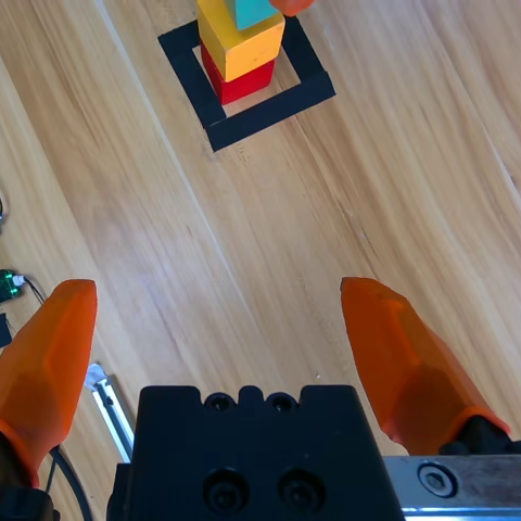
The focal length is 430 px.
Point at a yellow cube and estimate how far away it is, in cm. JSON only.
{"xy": [238, 51], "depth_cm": 25.3}
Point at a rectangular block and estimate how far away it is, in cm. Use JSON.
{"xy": [230, 91], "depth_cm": 30.6}
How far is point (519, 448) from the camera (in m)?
0.085
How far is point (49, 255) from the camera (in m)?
0.329
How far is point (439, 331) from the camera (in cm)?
31.2
